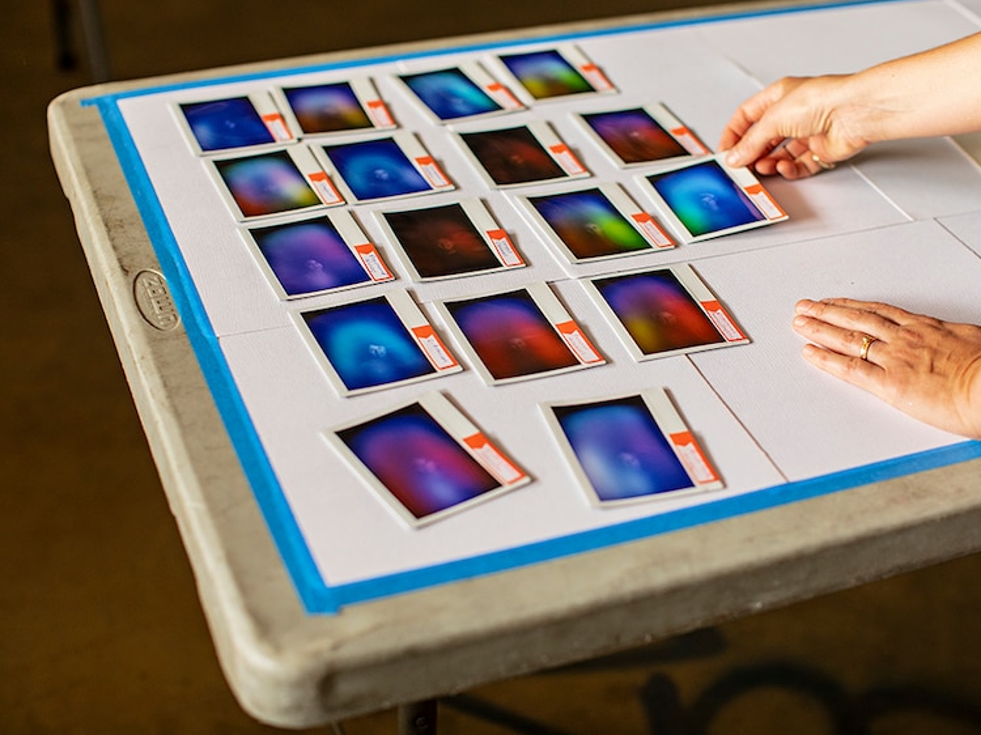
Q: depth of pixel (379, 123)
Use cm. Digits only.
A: 152.7
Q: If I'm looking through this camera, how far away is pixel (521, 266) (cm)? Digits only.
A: 137.0
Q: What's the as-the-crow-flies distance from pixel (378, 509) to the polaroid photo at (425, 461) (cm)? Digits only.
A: 5.2
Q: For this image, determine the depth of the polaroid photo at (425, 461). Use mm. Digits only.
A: 1197
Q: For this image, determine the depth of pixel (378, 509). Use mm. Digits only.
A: 1162
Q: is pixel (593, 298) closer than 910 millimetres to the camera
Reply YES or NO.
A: NO
